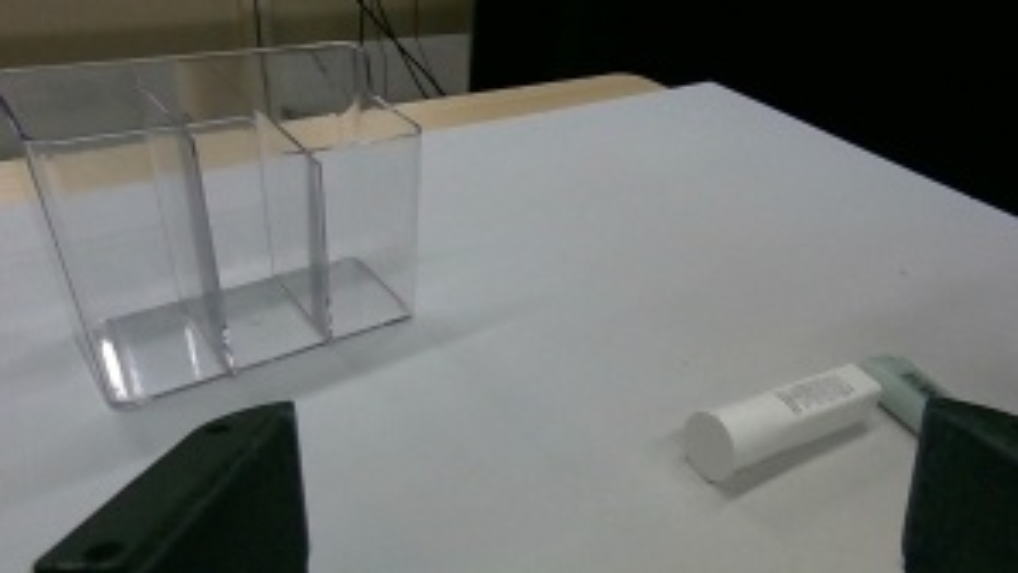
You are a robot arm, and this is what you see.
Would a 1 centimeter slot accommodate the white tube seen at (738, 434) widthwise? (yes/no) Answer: no
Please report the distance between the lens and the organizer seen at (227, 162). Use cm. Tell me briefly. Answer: Looks like 24.1 centimeters.
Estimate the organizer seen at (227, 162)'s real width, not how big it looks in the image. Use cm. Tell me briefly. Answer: Approximately 13.1 centimeters.
